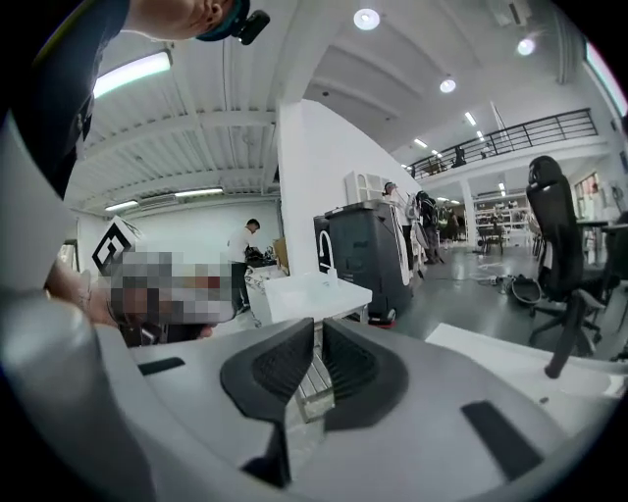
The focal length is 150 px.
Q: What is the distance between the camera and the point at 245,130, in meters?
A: 1.882 m
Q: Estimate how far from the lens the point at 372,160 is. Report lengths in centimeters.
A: 282.8 cm
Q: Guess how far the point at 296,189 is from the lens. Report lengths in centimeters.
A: 131.3 cm
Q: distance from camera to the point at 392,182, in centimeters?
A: 215.4 cm
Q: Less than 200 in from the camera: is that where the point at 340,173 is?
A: yes
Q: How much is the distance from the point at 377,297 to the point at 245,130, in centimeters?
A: 289.3 cm
